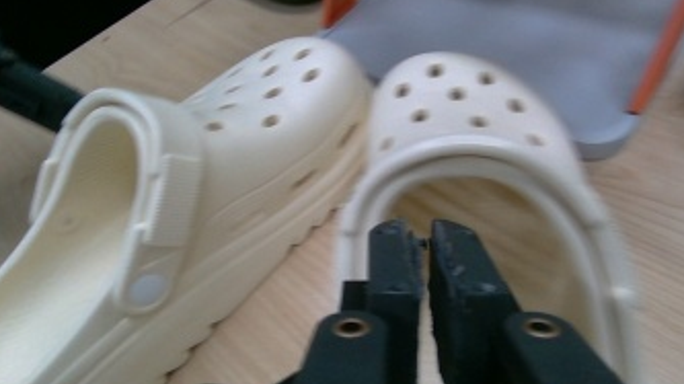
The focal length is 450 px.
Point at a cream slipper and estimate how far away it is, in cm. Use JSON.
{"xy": [185, 187], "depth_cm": 18.0}
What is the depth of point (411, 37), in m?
0.326
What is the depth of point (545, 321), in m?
0.072
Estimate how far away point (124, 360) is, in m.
0.195
